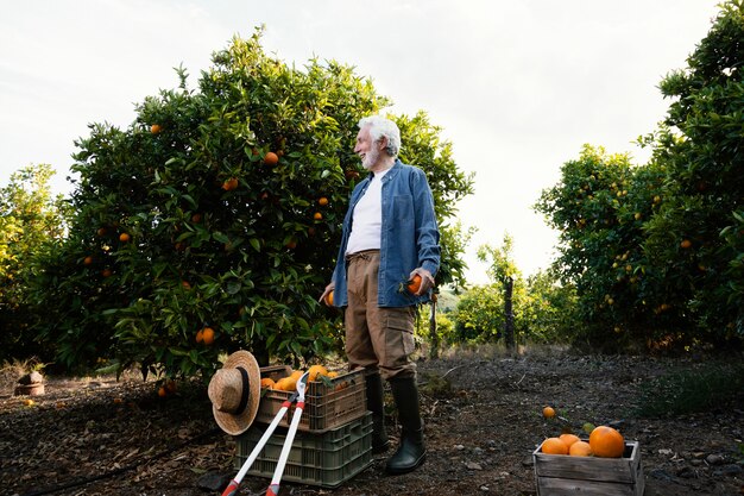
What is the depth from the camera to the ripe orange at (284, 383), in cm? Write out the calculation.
Edge pixels: (275, 384), (296, 384)
Physical span across the view ≈ 12.3 cm
Span in the image = 296 − 275 = 21 px
Focal length ≈ 540 px
Distance = focal length × physical span ÷ span in the image = 540 × 12.3 ÷ 21 = 316.3 cm
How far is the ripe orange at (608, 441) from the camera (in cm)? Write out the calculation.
Edge pixels: (588, 442), (624, 442)
Physical span across the view ≈ 17.3 cm
Span in the image = 624 − 588 = 36 px
Distance = focal length × physical span ÷ span in the image = 540 × 17.3 ÷ 36 = 259.5 cm
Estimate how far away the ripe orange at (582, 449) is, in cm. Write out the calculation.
Edge pixels: (568, 451), (592, 451)
Physical span across the view ≈ 11.6 cm
Span in the image = 592 − 568 = 24 px
Distance = focal length × physical span ÷ span in the image = 540 × 11.6 ÷ 24 = 261.0 cm
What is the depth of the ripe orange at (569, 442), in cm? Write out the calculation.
Edge pixels: (564, 444), (576, 435)
Physical span across the view ≈ 7.7 cm
Span in the image = √((576 − 564)² + (444 − 435)²) = 15 px
Distance = focal length × physical span ÷ span in the image = 540 × 7.7 ÷ 15 = 277.2 cm
